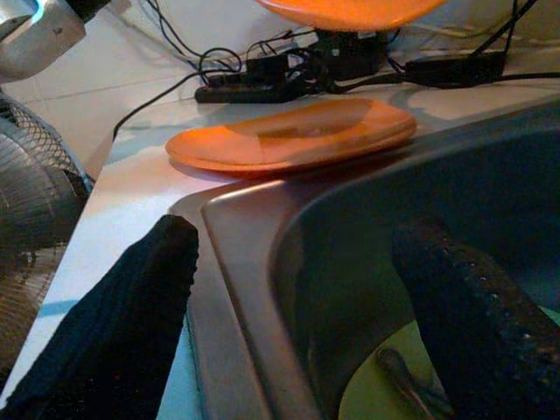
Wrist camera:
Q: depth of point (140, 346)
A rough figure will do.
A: 7cm
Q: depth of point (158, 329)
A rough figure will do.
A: 7cm
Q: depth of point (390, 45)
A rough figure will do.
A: 66cm
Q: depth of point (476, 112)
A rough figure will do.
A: 35cm
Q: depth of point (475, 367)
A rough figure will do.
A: 7cm
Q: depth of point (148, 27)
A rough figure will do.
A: 71cm
